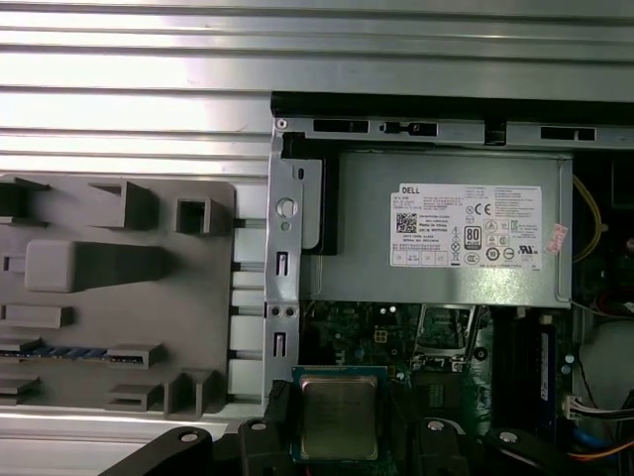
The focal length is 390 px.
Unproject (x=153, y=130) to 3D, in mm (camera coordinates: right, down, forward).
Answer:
(-154, -105, 365)

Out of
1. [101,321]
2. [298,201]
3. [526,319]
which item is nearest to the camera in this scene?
[298,201]

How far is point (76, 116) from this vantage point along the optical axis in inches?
14.41

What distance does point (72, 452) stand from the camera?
350mm

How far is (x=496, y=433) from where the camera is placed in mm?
105

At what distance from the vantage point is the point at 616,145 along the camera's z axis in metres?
0.191

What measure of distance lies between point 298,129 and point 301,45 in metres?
0.218

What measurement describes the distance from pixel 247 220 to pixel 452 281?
0.213 metres

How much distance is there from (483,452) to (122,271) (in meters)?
0.257

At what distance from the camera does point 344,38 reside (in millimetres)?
366

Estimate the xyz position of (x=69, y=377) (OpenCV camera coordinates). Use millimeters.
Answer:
(-223, 121, 349)

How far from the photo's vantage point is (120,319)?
0.351 metres

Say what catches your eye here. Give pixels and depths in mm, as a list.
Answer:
- cpu [339,411]: 145 mm

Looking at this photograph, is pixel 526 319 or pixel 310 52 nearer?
pixel 526 319

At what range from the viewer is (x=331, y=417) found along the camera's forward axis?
0.477 ft

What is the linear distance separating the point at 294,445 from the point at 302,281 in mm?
75

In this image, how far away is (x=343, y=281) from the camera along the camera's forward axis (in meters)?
0.199

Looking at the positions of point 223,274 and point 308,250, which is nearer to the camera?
point 308,250
